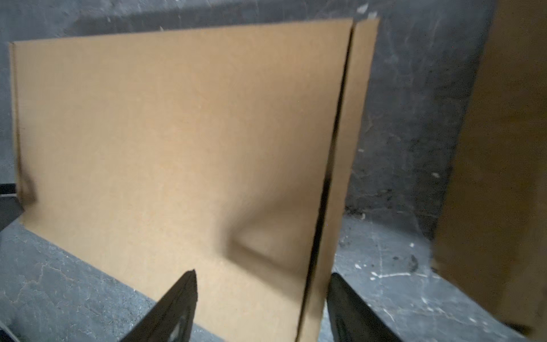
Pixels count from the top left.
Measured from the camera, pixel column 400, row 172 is 11.8 cm away.
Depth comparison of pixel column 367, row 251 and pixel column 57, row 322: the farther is pixel column 57, row 322.
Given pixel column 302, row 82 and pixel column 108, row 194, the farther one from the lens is pixel column 108, row 194.
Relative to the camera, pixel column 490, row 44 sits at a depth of 9.7 cm.
